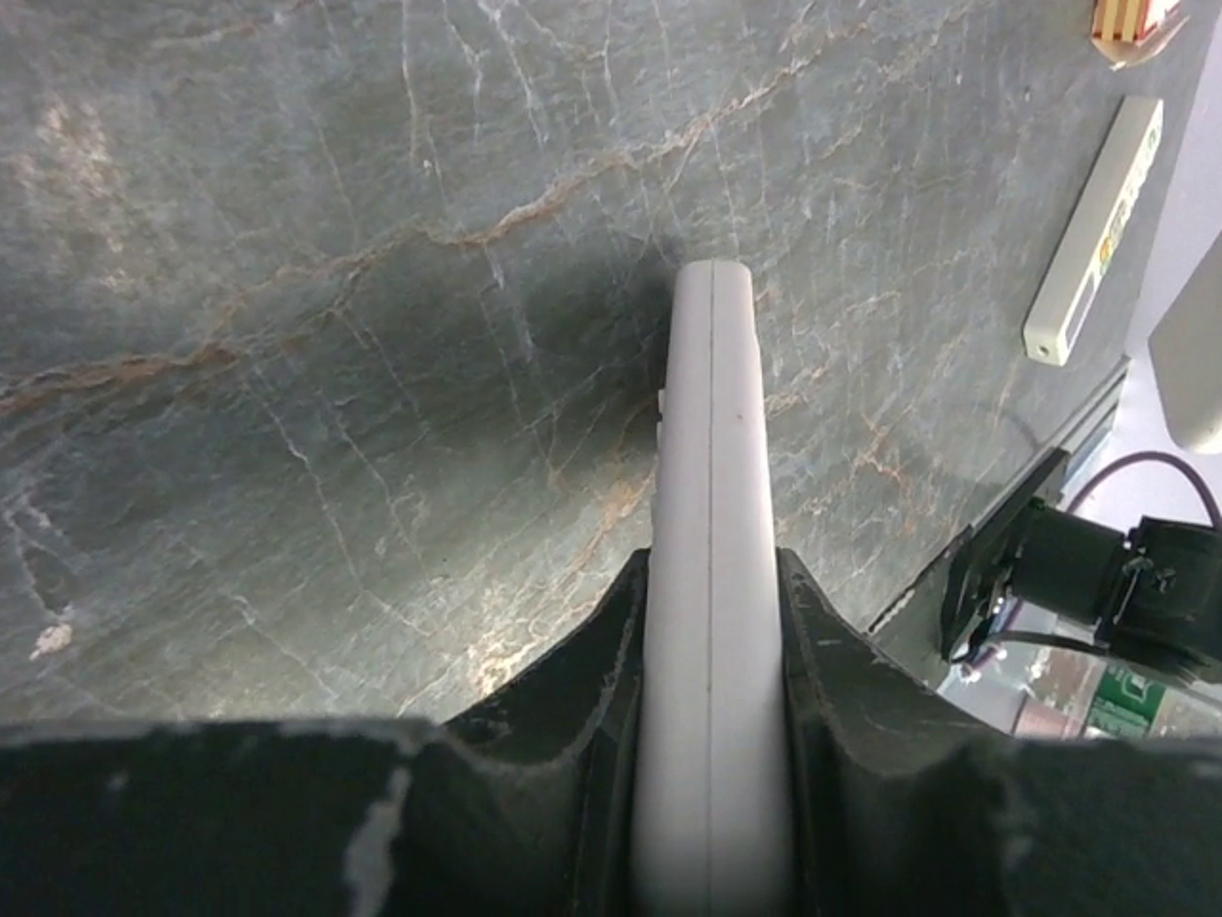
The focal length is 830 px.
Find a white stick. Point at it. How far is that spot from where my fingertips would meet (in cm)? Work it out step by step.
Where the fingertips would meet: at (716, 564), depth ≈ 14.9 cm
White stick: at (1093, 230), depth ≈ 41.9 cm
Forward = object depth − fingertip depth = 41.9 − 14.9 = 27.0 cm
Right of the fingertips ≈ 18.8 cm
Down from the fingertips ≈ -13.6 cm
Total distance = √(forward² + right² + down²) = √(27.0² + 18.8² + (-13.6)²) = 35.6 cm
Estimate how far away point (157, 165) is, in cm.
9.6
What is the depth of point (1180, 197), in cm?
66.0
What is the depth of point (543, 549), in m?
0.173
